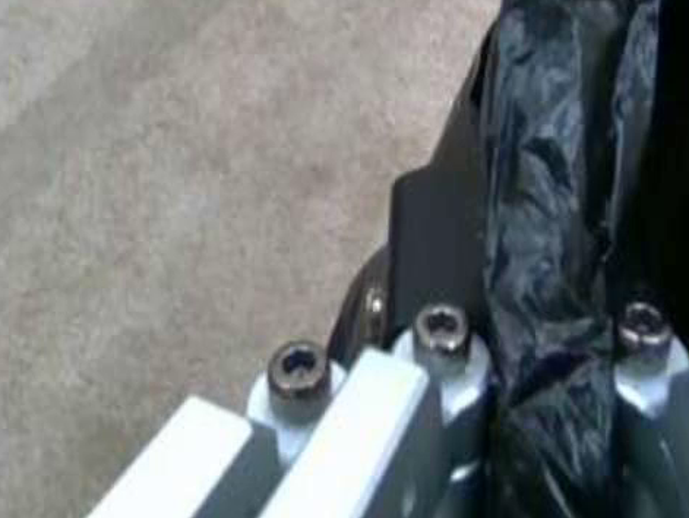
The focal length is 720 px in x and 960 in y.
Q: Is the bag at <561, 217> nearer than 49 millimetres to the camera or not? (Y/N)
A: N
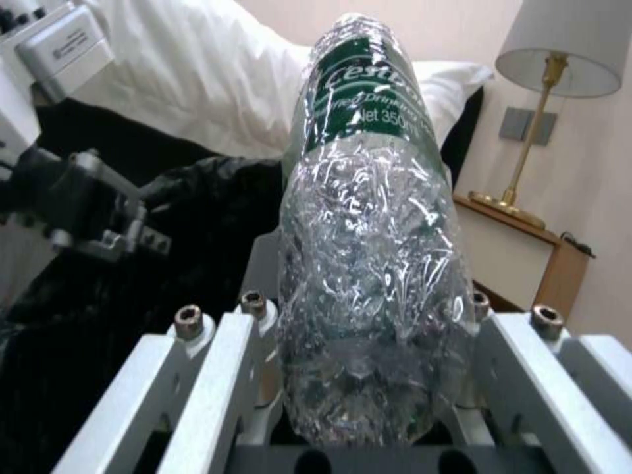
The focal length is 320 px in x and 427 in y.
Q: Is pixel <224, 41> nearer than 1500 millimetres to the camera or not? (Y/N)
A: Y
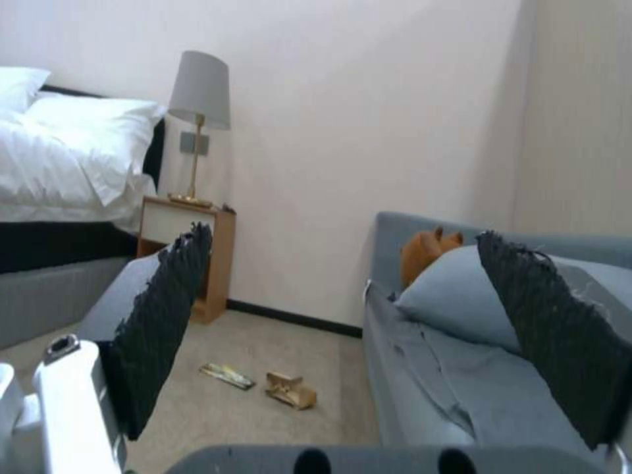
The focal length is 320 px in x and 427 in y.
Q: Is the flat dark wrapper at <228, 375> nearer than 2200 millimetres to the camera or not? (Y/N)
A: Y
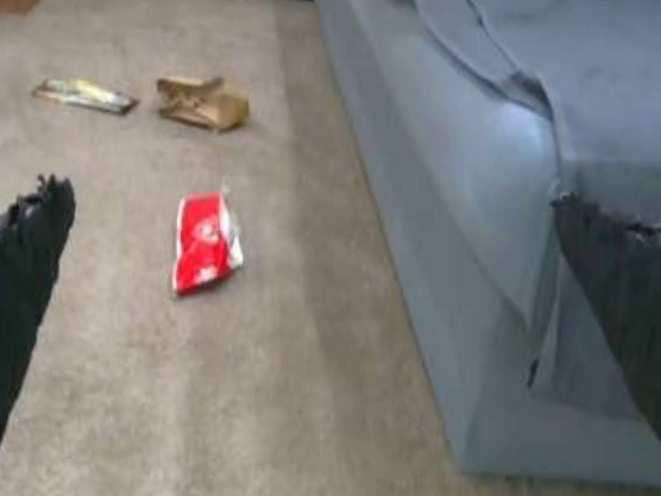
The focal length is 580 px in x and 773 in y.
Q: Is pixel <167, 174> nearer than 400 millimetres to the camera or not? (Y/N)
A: N
